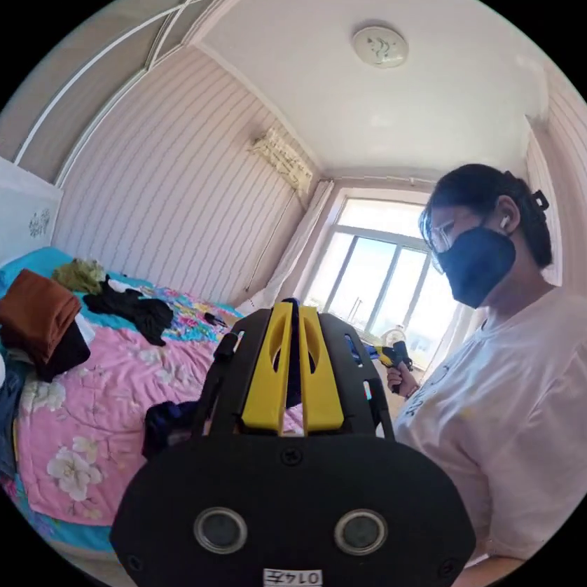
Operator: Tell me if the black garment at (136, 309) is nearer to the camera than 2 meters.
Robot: yes
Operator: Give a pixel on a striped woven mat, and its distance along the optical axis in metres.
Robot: not in frame
